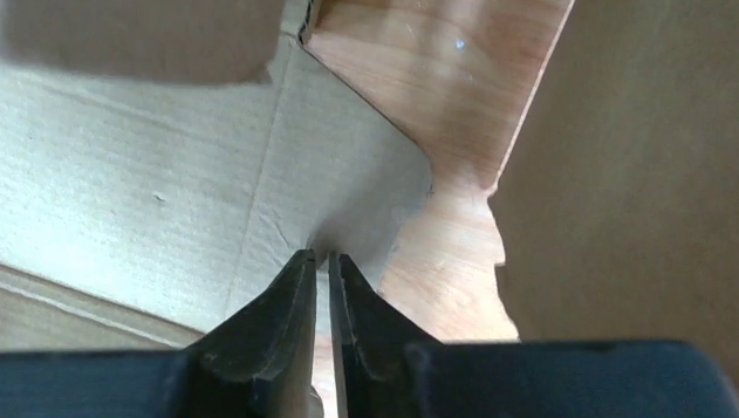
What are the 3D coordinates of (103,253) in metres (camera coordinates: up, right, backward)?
(-0.014, -0.086, -0.155)

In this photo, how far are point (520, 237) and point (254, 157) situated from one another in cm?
7.4

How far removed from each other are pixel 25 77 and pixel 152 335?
8.8 cm

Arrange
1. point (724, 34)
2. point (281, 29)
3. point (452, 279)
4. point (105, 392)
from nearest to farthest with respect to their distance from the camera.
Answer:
1. point (105, 392)
2. point (724, 34)
3. point (281, 29)
4. point (452, 279)

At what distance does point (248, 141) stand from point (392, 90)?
0.138ft

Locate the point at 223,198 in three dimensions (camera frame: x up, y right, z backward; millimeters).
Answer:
(3, -43, -146)

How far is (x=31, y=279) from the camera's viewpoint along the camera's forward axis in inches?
6.33

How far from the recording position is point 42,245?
15.5 centimetres

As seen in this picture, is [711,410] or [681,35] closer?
[711,410]

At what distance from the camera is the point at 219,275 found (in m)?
0.155

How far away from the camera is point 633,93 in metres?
0.083

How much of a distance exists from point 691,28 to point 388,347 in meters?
0.063

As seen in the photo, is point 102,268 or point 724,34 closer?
point 724,34

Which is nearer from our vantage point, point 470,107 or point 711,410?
point 711,410

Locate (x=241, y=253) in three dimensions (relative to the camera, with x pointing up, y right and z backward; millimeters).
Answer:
(-14, -39, -152)

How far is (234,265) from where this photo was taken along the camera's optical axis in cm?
15.3

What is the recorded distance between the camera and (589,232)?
0.086 meters

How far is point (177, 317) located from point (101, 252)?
0.106 feet

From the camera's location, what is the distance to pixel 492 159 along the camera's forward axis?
0.138m

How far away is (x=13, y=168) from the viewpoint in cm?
14.5

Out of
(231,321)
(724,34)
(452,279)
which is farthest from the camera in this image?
(452,279)

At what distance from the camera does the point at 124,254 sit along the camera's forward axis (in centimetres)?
15.4

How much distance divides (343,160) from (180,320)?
3.07 inches
